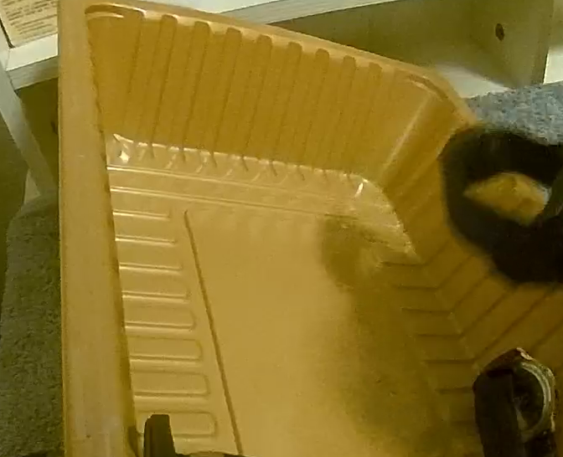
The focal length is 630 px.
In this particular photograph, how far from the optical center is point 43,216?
344mm

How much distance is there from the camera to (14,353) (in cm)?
28.2

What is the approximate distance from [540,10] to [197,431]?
13.11 inches

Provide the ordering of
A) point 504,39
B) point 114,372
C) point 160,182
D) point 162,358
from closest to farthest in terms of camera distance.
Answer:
1. point 114,372
2. point 162,358
3. point 160,182
4. point 504,39

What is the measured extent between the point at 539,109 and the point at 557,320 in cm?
19.5

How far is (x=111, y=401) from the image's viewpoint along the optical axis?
11.3cm

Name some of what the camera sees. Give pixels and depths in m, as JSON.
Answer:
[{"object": "amber plastic tray", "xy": [265, 282], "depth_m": 0.252}]

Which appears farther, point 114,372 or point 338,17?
point 338,17

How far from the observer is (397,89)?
31.9 cm

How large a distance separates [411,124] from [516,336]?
0.133 meters

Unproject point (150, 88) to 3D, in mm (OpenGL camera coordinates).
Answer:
(-58, 64, -273)

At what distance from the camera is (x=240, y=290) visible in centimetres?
24.2

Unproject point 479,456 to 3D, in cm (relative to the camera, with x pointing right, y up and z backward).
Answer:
(8.2, -8.6, -22.5)

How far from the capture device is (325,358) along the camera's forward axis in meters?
0.235

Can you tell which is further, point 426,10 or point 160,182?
point 426,10

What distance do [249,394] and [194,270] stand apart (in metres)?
0.056

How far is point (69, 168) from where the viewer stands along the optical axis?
0.158 m

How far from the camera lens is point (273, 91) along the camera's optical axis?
0.297m
